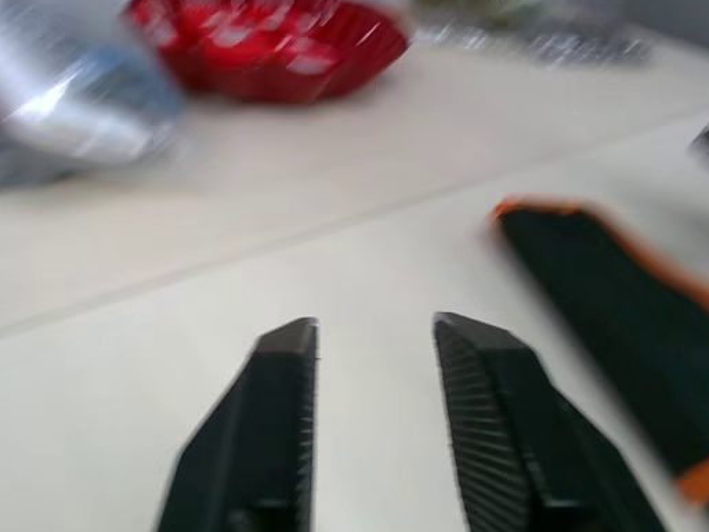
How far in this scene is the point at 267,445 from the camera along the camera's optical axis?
63 millimetres

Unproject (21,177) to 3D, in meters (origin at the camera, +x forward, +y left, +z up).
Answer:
(0.288, 0.182, 0.048)

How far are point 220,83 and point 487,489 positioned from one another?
37.3cm

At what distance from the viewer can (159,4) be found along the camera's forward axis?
0.476m

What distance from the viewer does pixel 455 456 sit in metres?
0.087

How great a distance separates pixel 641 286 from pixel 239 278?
19.4cm

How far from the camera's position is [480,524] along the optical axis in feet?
0.242

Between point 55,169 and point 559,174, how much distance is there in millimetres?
329

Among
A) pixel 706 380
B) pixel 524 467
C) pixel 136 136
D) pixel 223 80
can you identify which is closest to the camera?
pixel 524 467

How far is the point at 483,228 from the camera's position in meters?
0.335

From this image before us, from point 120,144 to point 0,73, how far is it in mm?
61

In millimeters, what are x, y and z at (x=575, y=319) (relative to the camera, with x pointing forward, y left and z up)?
(253, -101, -25)

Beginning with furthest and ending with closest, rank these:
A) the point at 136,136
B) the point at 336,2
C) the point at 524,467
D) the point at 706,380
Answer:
the point at 336,2
the point at 136,136
the point at 706,380
the point at 524,467

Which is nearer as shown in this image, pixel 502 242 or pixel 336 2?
pixel 502 242

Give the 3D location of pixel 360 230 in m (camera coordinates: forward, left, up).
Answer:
(0.318, -0.003, 0.021)

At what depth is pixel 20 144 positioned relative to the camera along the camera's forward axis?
253mm

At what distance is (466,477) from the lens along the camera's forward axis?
8.0cm

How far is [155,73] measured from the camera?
0.314m

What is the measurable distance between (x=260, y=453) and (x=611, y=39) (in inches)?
28.52

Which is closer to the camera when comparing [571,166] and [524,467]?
[524,467]

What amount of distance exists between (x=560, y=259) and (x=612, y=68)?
1.577ft

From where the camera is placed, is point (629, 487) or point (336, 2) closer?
point (629, 487)

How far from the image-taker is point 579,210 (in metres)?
0.315
